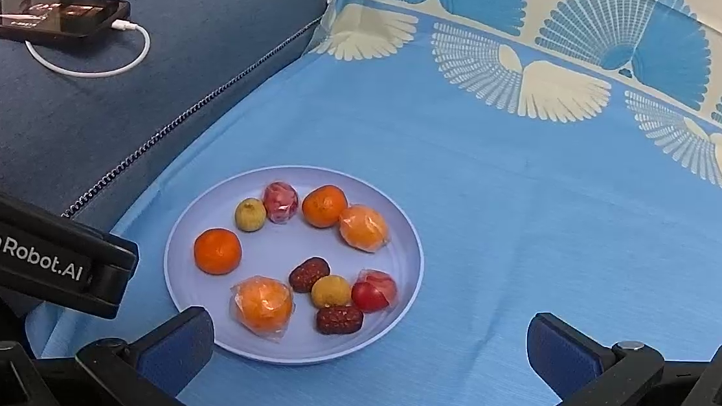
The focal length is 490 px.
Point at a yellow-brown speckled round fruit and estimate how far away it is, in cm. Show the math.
Position in the image: (329, 291)
Edges: (311, 293), (350, 289)
Span in pixels = √((350 − 311)² + (293 − 289)²) = 39 px
True span ≈ 2.9 cm
Distance = focal length × true span ÷ span in pixels = 490 × 2.9 ÷ 39 = 36.4 cm
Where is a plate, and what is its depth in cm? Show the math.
Position in the image: (272, 250)
Edges: (164, 265), (423, 265)
Span in pixels = 423 − 164 = 259 px
True span ≈ 19.8 cm
Distance = focal length × true span ÷ span in pixels = 490 × 19.8 ÷ 259 = 37.5 cm
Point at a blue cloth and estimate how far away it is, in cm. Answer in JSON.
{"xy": [574, 220], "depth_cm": 44.7}
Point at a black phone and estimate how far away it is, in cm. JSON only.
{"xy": [67, 21], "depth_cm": 32.7}
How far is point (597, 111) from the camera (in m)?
0.598
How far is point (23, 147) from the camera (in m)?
0.284
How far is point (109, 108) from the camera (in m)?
0.357
